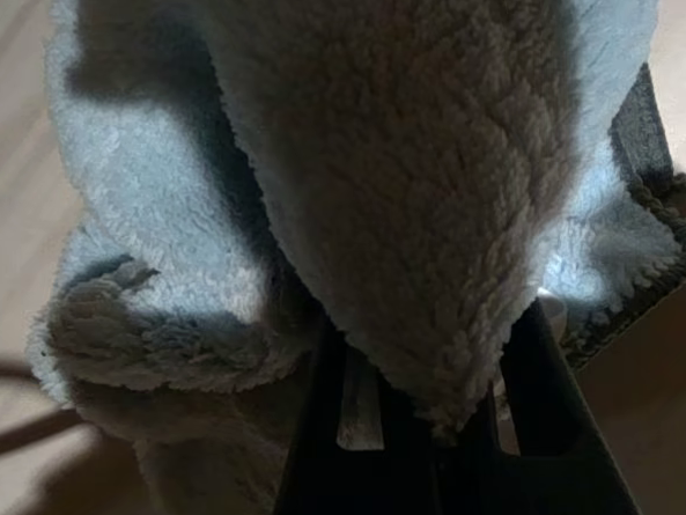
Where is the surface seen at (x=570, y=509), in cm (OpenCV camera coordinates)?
(2.3, 2.5, 7.4)

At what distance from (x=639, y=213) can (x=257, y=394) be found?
70mm

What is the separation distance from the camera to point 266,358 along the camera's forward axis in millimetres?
116

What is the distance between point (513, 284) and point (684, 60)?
0.083 m

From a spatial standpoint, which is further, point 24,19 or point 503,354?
point 24,19

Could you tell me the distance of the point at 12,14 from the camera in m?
0.158

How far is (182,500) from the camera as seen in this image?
0.135m

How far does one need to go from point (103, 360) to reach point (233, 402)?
0.022 metres

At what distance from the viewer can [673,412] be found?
0.161 m

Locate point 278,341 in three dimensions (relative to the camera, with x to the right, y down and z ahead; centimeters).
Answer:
(-1.0, 1.3, 11.4)

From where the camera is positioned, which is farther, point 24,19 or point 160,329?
point 24,19

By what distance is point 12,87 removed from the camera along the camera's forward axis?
0.161m

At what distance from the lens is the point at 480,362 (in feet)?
0.294

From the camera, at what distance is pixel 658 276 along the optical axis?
0.121 m

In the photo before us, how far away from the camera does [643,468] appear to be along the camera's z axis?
0.165 metres

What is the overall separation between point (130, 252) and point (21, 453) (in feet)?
0.296
